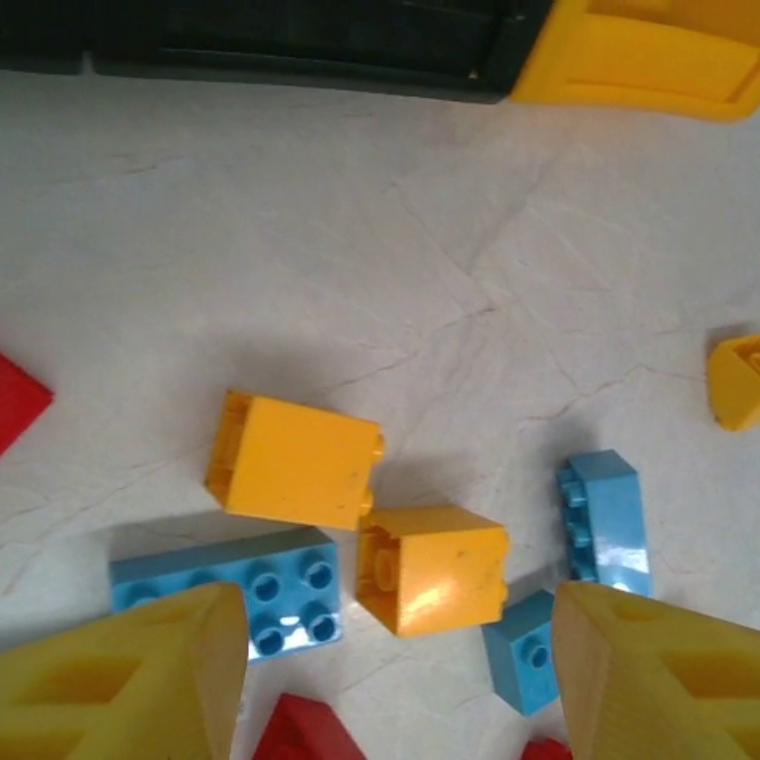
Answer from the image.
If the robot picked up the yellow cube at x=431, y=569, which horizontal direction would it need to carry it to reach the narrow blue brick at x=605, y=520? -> Right
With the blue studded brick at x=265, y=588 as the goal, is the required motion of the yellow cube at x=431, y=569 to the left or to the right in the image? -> Left
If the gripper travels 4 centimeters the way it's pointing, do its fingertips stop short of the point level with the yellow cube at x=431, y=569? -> Yes
